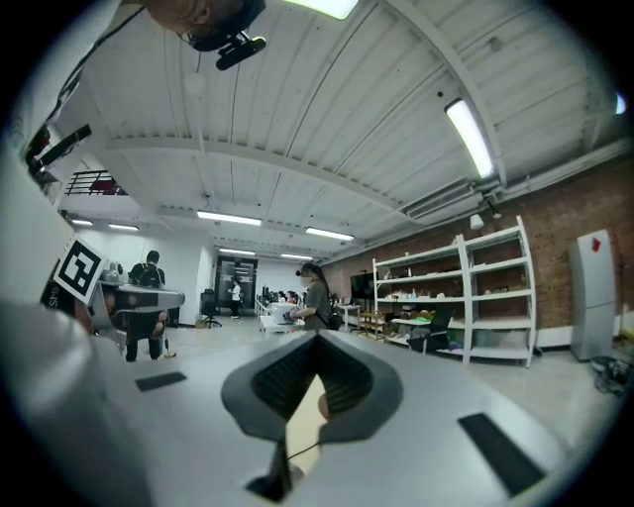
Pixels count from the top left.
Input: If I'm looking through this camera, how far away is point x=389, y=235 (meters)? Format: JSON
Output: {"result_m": 3.980}
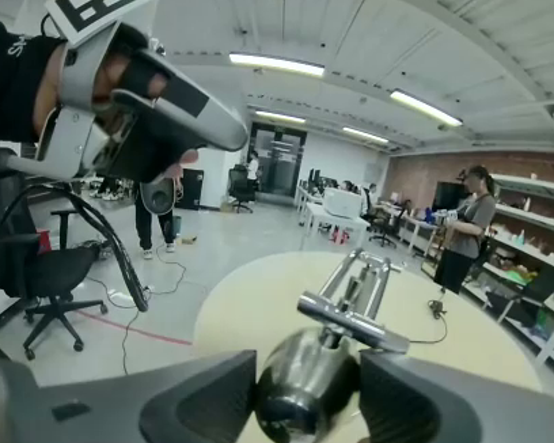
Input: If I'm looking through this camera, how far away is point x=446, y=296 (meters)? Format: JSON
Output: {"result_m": 0.606}
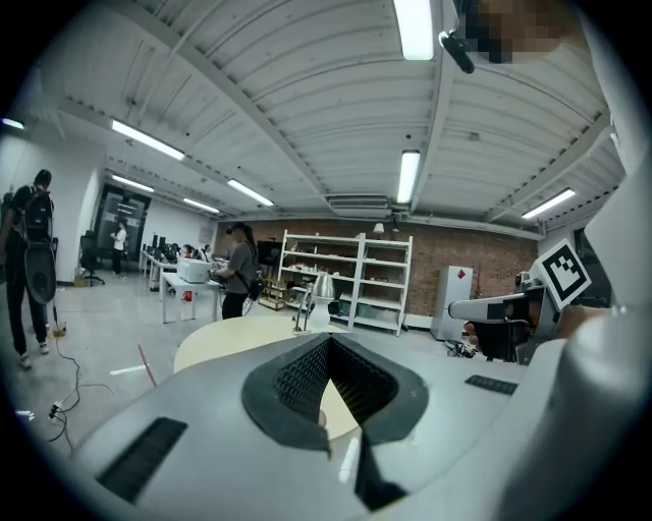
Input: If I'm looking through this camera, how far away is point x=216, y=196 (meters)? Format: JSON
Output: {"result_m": 3.838}
